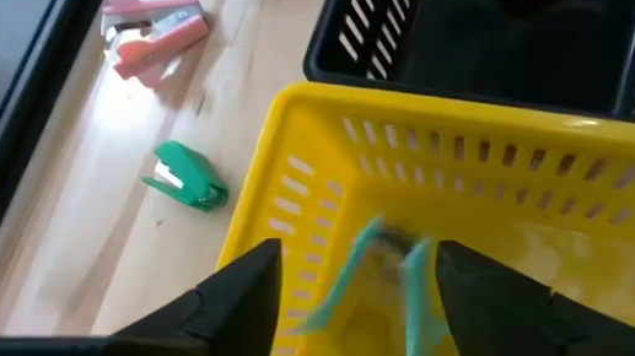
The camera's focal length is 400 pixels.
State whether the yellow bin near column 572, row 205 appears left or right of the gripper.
From what I can see, right.
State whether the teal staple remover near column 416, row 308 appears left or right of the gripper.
From what I can see, right.
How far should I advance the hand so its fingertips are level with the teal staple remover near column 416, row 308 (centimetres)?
2.4 cm along the approach axis.
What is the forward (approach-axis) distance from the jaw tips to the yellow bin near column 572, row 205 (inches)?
0.8 in forward.
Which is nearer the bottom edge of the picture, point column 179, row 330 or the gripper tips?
Point column 179, row 330 is closer to the bottom edge than the gripper tips.
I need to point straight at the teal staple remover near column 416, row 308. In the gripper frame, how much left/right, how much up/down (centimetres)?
Move the gripper 2.1 cm right and 3.1 cm down.
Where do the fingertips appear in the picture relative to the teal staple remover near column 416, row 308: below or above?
The fingertips appear above the teal staple remover near column 416, row 308 in the picture.
